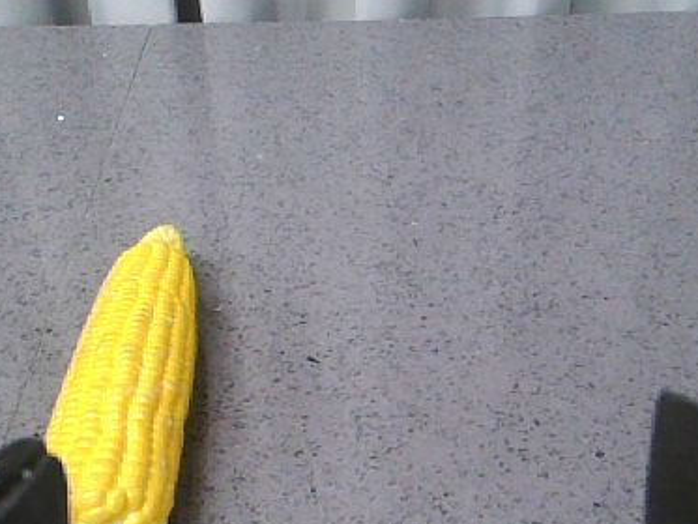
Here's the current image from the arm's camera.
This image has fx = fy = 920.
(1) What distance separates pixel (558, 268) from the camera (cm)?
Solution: 45.8 cm
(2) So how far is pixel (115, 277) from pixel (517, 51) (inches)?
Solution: 14.6 in
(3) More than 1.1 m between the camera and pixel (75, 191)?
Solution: no
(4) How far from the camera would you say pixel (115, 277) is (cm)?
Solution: 39.2 cm
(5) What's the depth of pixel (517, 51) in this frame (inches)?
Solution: 25.5 in
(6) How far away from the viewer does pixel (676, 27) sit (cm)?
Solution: 67.7 cm
